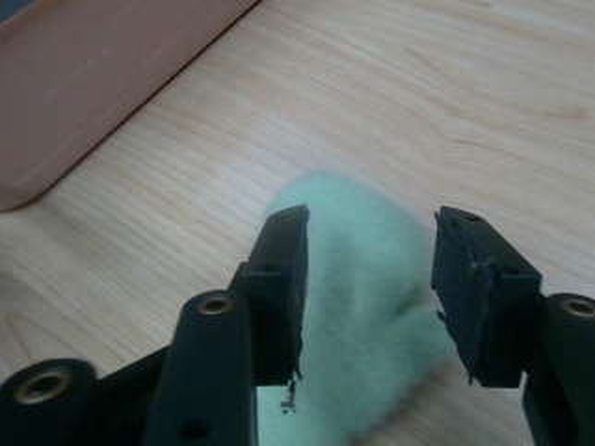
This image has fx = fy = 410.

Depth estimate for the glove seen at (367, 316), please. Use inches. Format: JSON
{"answer_in": 5.1}
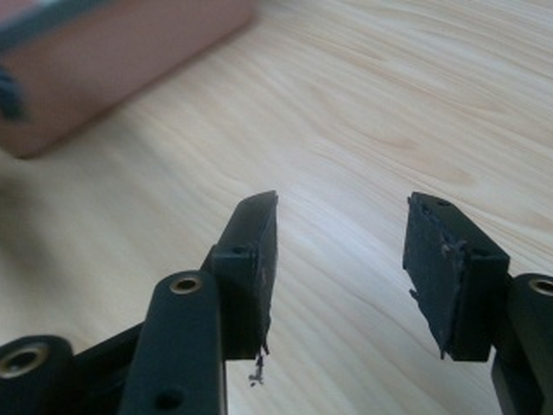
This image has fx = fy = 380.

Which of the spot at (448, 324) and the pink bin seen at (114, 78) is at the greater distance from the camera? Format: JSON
{"answer": "pink bin seen at (114, 78)"}
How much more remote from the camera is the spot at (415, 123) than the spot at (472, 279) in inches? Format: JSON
{"answer_in": 6.9}
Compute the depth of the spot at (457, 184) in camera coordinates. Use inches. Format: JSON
{"answer_in": 8.4}
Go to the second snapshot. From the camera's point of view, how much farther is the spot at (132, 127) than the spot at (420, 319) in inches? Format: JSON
{"answer_in": 4.9}
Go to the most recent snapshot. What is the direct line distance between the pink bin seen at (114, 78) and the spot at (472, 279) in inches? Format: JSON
{"answer_in": 11.8}
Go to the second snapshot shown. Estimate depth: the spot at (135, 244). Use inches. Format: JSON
{"answer_in": 9.2}
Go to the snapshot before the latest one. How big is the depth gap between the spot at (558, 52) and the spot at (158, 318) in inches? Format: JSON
{"answer_in": 1.4}
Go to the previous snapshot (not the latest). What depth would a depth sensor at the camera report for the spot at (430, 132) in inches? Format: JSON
{"answer_in": 7.6}
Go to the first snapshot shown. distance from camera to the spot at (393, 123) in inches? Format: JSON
{"answer_in": 7.9}
